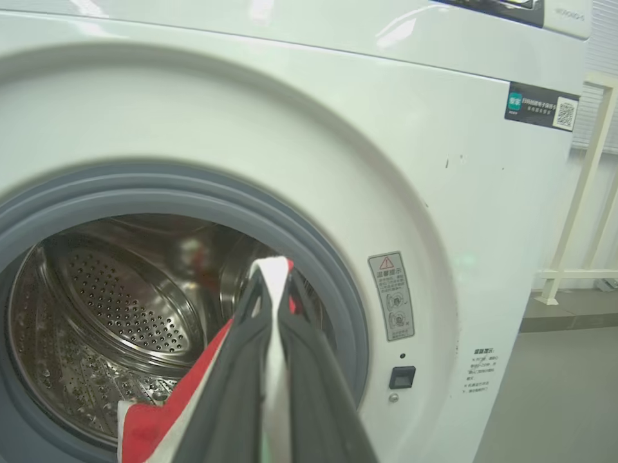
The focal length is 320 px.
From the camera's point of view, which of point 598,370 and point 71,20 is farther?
point 598,370

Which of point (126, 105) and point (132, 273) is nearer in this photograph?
point (126, 105)

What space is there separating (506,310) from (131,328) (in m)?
0.613

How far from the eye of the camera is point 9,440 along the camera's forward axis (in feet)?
0.717

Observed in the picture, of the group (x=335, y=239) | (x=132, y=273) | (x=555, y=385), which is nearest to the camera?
(x=335, y=239)

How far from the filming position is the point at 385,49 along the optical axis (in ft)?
0.659

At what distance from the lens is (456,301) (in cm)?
26.2

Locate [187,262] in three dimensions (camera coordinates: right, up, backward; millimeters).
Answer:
(-231, -61, -572)

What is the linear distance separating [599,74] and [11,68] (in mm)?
1732

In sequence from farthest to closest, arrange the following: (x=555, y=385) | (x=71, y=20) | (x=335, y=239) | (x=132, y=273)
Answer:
(x=555, y=385), (x=132, y=273), (x=335, y=239), (x=71, y=20)

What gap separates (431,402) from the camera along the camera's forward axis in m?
0.296

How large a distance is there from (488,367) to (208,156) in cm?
30.0

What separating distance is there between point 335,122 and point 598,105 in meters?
1.643

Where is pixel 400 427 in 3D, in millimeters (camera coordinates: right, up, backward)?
(90, -193, -304)

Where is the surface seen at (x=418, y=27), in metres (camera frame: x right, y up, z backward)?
(0.067, 0.126, -0.205)

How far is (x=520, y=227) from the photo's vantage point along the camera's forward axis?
0.856ft

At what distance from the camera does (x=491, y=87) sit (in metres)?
0.227

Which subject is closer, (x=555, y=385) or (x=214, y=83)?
(x=214, y=83)

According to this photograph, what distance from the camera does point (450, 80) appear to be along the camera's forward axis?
0.217 m

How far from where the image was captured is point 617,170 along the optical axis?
4.709 feet

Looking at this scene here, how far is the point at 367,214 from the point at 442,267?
0.244ft

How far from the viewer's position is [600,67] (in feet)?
4.231

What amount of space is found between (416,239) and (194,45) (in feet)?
0.654
